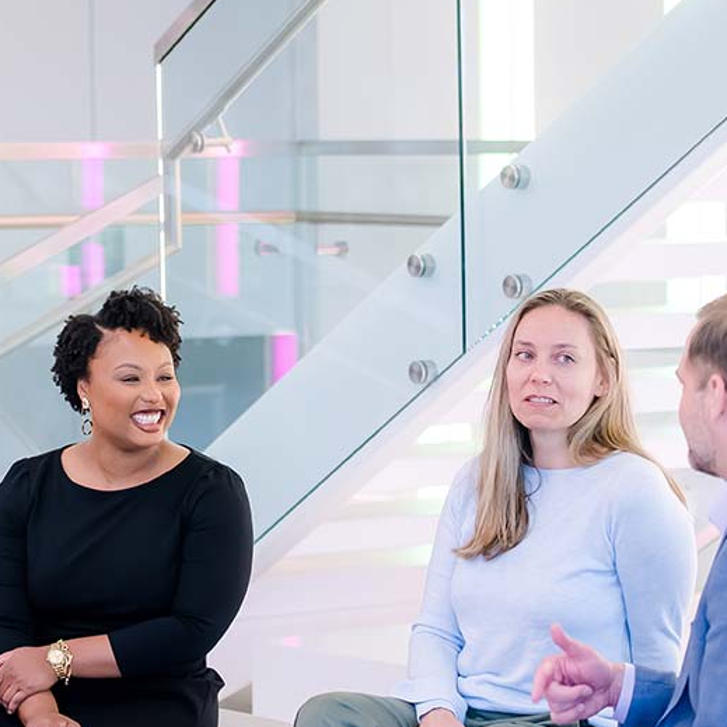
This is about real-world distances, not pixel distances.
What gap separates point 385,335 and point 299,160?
0.52 meters

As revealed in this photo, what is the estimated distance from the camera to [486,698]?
3.22 metres

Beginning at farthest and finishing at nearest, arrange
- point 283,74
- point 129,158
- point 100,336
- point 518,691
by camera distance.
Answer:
1. point 129,158
2. point 283,74
3. point 100,336
4. point 518,691

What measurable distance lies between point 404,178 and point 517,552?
4.89 ft

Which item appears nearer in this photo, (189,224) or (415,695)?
(415,695)

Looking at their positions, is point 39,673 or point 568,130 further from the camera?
point 568,130

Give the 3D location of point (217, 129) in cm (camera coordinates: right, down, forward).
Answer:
(-33, -54, 491)

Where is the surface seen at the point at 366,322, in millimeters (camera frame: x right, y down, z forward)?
(6, -87, 4583)

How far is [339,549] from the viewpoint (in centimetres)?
475

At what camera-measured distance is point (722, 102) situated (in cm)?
408

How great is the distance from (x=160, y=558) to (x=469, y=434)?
63.2 inches

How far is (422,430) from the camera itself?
4527 mm

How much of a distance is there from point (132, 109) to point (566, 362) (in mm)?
5509

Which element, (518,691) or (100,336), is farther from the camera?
(100,336)

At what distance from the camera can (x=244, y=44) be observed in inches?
191

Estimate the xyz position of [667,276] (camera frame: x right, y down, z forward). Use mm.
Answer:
(622, -177, 4385)

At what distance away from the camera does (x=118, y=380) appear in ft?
12.1

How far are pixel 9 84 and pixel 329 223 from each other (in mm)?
4039

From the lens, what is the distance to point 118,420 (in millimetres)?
3680

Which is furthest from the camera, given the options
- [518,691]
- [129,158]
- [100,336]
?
[129,158]

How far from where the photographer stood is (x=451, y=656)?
328cm

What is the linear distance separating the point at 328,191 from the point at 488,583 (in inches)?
65.9

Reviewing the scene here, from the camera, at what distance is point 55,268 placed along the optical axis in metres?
5.81
